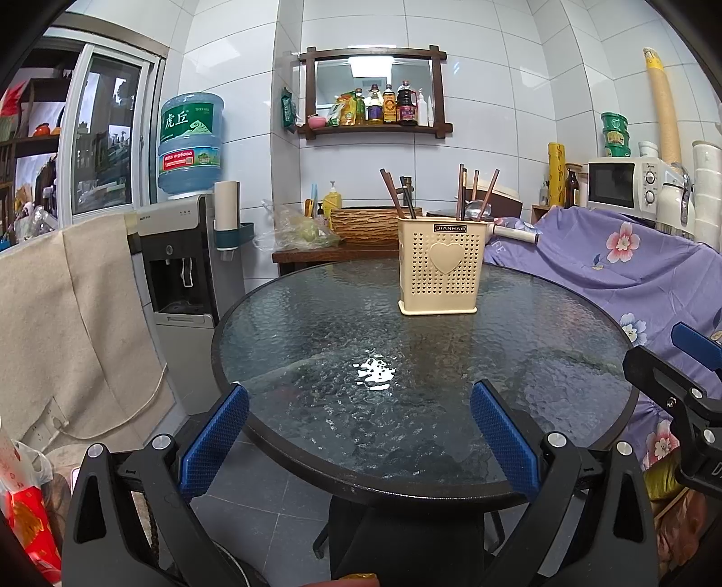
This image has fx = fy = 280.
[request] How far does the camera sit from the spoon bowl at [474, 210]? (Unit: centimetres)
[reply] 43.3 centimetres
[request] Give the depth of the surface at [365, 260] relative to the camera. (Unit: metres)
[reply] 0.838 metres
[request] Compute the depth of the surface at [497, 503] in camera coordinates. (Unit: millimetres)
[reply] 144 millimetres
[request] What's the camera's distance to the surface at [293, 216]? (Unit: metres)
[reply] 1.045 metres
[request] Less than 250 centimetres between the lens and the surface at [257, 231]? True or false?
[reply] true
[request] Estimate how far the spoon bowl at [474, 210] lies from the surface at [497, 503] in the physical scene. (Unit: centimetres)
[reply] 43.2 centimetres
